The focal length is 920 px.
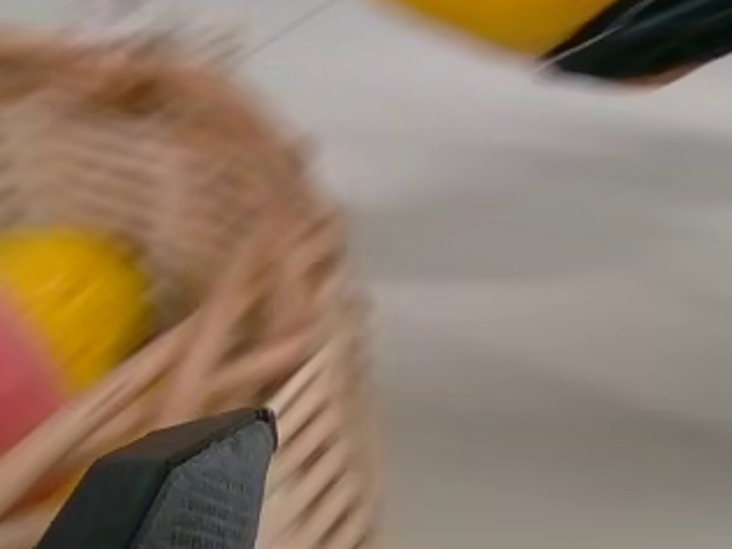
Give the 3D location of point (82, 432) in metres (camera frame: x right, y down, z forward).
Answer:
(-0.033, 0.019, 0.112)

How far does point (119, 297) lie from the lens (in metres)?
0.242

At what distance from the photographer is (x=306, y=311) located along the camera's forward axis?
0.462ft

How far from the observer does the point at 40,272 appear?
24.1 centimetres

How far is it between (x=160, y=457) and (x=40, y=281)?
0.563 feet

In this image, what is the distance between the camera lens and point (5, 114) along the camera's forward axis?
0.244 metres

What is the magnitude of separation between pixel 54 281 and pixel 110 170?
0.031 metres

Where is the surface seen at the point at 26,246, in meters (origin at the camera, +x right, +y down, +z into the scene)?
(-0.085, -0.006, 0.248)

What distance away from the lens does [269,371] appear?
0.131 m

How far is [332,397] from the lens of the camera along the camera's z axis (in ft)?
0.481

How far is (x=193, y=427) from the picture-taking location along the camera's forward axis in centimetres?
9.5

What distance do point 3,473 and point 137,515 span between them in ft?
0.137

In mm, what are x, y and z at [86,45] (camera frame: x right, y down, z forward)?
(-62, -51, 224)

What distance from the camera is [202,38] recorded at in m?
0.227

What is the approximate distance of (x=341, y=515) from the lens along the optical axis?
16.1 centimetres
